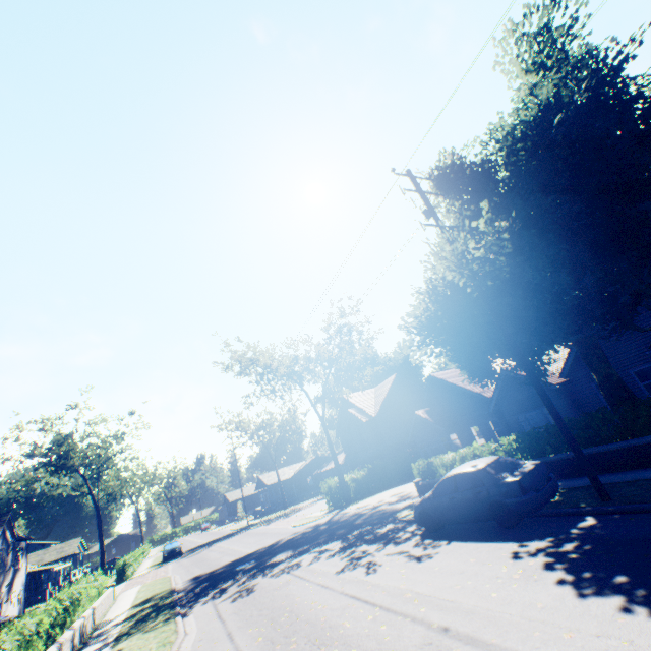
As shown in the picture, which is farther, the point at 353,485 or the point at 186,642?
the point at 353,485

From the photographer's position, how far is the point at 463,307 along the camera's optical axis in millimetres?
13211

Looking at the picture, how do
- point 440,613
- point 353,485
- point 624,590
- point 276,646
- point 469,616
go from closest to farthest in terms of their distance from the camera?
1. point 624,590
2. point 469,616
3. point 440,613
4. point 276,646
5. point 353,485

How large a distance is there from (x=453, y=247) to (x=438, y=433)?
22.6 m

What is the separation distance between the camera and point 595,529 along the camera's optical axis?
702cm

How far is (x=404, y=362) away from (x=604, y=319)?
66217mm

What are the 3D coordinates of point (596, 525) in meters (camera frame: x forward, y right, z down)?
(7.20, 6.00, 4.42)

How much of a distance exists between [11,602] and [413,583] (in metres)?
44.5

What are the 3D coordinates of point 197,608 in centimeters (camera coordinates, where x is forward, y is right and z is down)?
(1209, -474, 1053)

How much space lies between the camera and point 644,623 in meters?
4.03

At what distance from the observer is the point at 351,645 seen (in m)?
5.86

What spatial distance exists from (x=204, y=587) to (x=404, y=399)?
98.1 ft

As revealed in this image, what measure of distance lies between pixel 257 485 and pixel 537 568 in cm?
6883

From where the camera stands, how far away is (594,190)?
29.7 ft

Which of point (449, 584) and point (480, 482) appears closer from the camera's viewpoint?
point (449, 584)

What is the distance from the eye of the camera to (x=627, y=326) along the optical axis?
10195 mm

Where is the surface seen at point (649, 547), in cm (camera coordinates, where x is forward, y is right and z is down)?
(561, 559, 383)

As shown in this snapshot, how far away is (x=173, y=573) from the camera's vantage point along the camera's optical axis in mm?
24016

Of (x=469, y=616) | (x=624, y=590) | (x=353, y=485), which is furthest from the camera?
(x=353, y=485)

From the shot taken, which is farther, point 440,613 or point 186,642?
point 186,642

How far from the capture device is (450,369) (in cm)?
3062

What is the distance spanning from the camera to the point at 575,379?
1981cm

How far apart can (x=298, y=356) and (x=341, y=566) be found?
74.3 ft
